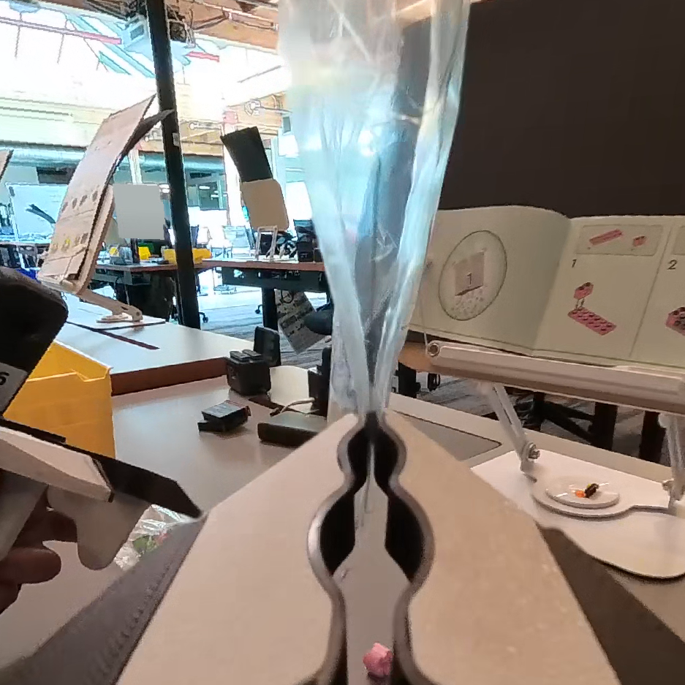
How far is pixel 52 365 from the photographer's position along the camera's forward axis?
0.764 meters

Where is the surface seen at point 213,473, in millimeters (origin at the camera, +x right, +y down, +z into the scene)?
(-131, 141, 589)

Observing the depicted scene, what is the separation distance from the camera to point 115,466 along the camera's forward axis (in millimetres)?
307

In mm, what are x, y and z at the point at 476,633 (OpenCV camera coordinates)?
(17, 38, 69)

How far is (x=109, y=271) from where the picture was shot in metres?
4.774

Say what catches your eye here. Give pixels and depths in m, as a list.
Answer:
- white stand (614, 512): 0.456 m
- open instruction booklet (607, 288): 0.405 m

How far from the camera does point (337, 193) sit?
0.356 feet

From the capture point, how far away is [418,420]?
0.740 meters

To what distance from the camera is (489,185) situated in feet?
1.634

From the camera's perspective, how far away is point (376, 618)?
0.344 meters

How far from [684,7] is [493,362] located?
25.5 centimetres

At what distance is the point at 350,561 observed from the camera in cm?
41.1
